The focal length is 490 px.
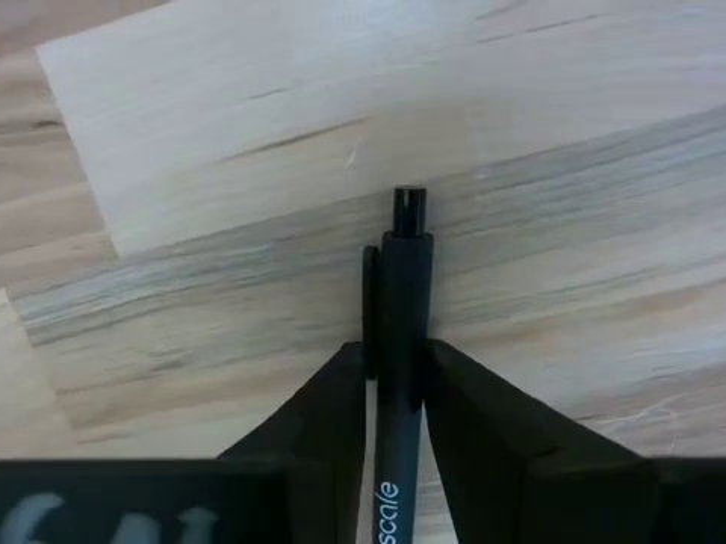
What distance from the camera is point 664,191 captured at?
0.333ft

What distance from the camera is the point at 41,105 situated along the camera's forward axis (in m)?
0.10

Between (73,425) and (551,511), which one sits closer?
(551,511)

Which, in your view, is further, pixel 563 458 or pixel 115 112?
pixel 115 112

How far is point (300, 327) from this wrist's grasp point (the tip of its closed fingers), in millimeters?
22

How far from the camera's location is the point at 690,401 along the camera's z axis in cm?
11.4

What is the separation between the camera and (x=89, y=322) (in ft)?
0.36

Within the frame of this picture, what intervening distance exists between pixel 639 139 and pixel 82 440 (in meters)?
0.14

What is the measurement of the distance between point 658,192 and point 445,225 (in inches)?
1.72

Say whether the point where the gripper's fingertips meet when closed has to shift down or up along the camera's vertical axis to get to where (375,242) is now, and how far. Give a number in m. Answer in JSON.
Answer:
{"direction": "up", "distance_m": 0.027}

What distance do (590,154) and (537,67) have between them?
0.02m

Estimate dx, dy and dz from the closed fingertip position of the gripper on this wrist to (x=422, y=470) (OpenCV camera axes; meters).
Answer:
(0.008, 0.029, 0.011)

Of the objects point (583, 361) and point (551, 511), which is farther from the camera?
point (583, 361)

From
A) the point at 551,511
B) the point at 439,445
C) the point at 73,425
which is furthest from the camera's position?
the point at 73,425

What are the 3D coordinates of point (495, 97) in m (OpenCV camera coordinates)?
(0.026, -0.034, 0.097)

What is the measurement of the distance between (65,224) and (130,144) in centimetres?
2.3

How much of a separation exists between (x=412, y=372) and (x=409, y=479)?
1.01 inches

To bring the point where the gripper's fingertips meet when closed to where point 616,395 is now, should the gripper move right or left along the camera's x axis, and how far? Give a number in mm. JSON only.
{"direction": "right", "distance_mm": 51}

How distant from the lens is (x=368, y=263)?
0.10m

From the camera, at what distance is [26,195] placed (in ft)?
0.34

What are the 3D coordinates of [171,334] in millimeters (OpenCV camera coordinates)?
(-44, 14, 110)

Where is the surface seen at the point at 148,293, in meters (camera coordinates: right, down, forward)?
(-0.048, 0.005, 0.108)

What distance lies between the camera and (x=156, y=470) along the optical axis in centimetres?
3.5

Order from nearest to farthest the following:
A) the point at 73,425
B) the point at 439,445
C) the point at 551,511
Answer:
1. the point at 551,511
2. the point at 439,445
3. the point at 73,425

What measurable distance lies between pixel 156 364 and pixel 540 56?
0.344 feet

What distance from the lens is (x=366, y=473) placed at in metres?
0.12

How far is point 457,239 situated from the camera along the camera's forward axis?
0.10 meters
